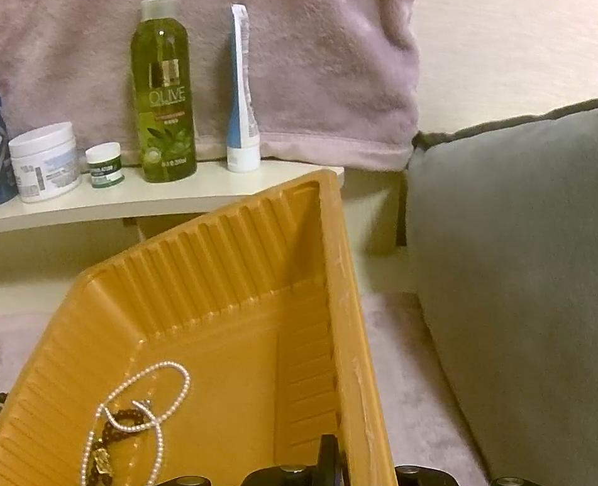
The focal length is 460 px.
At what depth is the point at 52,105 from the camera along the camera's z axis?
0.388 meters

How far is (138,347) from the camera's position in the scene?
323mm

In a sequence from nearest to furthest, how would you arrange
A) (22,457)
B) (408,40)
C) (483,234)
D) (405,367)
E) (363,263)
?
(22,457)
(483,234)
(405,367)
(408,40)
(363,263)

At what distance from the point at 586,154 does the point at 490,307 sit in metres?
0.098

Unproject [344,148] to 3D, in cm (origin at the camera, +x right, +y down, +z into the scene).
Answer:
(3.7, -8.1, 39.6)

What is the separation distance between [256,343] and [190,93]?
0.685 ft

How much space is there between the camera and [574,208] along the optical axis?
0.198 metres

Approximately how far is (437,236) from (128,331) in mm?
228

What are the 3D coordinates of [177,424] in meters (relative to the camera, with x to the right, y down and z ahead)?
(-0.070, 0.099, 0.247)

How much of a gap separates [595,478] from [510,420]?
0.195 feet

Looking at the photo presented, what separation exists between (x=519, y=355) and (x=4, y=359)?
1.241 ft

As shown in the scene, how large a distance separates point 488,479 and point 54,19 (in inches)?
19.15

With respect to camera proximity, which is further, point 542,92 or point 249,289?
point 542,92

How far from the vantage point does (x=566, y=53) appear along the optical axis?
396 mm

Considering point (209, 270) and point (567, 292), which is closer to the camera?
point (567, 292)

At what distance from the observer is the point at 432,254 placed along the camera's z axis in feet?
1.029

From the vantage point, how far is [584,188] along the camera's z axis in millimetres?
196

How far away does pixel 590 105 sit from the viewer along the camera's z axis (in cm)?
22.1

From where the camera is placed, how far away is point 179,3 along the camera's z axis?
0.349 meters

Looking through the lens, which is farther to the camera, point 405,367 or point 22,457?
point 405,367

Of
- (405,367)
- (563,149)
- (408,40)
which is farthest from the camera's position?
(408,40)

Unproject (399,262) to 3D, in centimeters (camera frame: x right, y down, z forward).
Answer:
(9.5, 1.8, 44.2)

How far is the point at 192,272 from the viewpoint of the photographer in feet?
1.070
